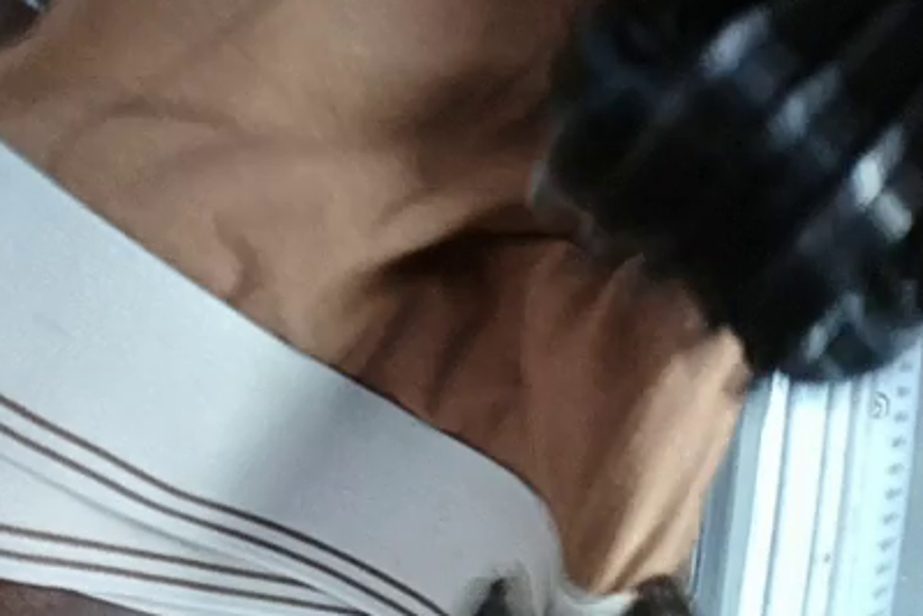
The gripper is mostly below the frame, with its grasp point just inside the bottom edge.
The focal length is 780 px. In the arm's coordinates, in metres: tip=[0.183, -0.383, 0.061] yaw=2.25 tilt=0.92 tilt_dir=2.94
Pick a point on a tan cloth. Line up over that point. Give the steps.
Tan cloth: pixel (290, 84)
Where the gripper would land: (406, 535)
Offset right in the image: about -0.022 m
Offset up in the image: about 0.074 m
Image right, in the arm's axes = (cos(yaw), sin(yaw)) = (cos(2.25), sin(2.25)) = (-0.628, 0.778)
Image up, in the arm's axes = (-sin(yaw), cos(yaw)) = (-0.778, -0.628)
Move = offset right * image right + offset up * image up = -0.022 * (-0.628, 0.778) + 0.074 * (-0.778, -0.628) = (-0.044, -0.064) m
New position = tip + move = (0.183, -0.383) + (-0.044, -0.064) = (0.139, -0.447) m
Length of the move = sqrt((-0.044)^2 + (-0.064)^2) = 0.078 m
Lined up before moving (within 0.02 m)? 0.078 >= 0.02, so no
